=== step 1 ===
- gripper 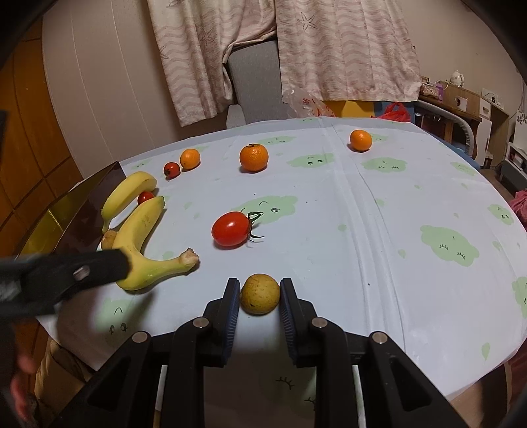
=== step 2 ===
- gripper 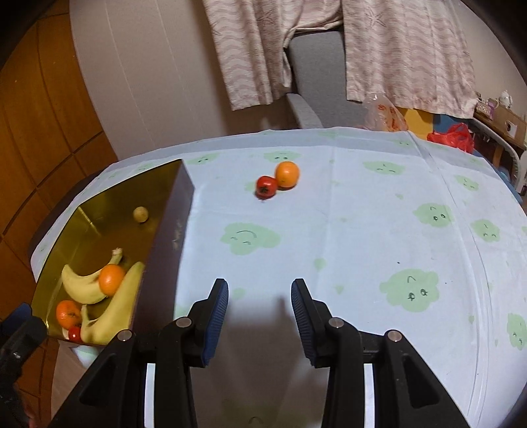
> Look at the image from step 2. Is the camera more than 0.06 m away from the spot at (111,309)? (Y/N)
Y
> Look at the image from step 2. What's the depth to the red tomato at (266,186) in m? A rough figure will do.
0.25 m
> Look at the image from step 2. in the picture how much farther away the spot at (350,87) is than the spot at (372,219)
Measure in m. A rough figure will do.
0.49 m
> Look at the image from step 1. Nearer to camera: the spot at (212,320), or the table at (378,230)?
the spot at (212,320)
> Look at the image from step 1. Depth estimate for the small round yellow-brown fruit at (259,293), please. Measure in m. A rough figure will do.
0.11 m
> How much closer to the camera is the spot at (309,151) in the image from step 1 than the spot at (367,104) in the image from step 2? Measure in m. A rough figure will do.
0.13 m
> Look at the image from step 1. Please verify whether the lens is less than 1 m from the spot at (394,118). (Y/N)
Y
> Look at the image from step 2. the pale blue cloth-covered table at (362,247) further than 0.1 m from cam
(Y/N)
Y
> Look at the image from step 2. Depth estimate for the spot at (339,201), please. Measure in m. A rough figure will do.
0.24 m
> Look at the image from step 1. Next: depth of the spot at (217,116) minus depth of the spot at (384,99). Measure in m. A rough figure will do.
0.35 m
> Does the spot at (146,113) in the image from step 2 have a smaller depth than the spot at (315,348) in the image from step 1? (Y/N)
N
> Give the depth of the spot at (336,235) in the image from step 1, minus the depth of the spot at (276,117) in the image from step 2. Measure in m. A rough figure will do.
-0.97 m
